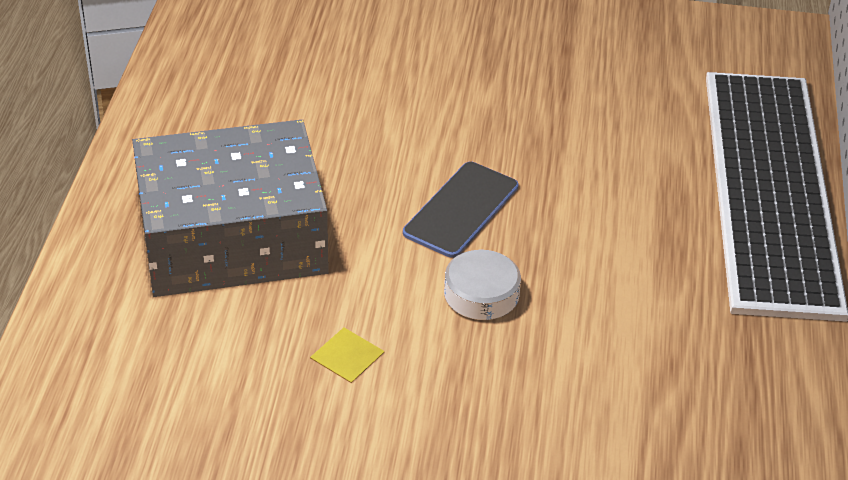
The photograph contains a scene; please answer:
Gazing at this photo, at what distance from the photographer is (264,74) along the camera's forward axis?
81.41 inches

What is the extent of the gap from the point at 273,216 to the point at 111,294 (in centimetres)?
21.0

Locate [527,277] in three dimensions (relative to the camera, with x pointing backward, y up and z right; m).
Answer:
(-1.806, -0.043, 0.119)

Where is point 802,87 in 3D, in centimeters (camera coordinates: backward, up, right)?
(-205.8, 19.9, 49.4)

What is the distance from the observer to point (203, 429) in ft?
5.345

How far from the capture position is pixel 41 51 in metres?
3.530

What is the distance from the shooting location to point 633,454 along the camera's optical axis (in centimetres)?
162.2

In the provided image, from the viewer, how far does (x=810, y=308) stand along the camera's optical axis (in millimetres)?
1763

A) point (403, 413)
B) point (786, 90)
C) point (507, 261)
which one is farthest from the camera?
point (786, 90)

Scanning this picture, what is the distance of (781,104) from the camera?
2028 millimetres

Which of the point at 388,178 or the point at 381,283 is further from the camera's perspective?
the point at 388,178

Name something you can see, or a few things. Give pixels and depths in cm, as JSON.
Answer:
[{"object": "tile", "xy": [347, 355], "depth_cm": 170.7}, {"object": "box", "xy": [231, 207], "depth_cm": 173.1}]

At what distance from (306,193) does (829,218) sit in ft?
2.051

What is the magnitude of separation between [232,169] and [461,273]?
28.4 centimetres

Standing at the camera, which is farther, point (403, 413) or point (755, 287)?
point (755, 287)

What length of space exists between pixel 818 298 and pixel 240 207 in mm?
654

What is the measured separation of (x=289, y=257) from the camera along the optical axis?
69.63 inches

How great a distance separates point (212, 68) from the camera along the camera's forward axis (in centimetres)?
207.4
